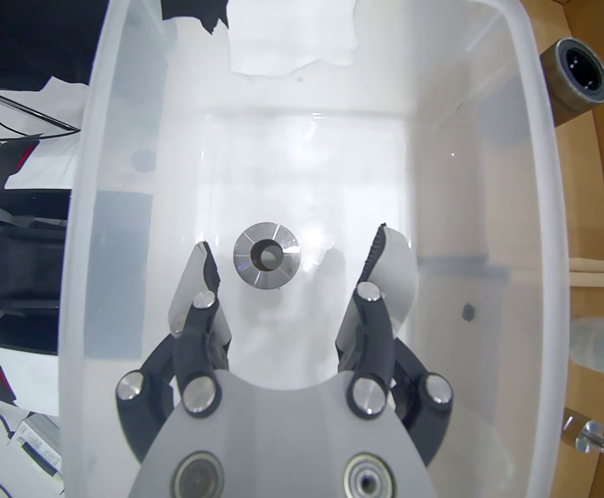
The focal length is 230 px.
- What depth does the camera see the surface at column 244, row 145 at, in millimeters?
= 183
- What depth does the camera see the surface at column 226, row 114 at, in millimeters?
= 185
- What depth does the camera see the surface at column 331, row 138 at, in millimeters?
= 185
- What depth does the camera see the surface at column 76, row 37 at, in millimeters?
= 295
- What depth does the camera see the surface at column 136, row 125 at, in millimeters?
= 108
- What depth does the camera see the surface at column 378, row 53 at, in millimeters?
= 132
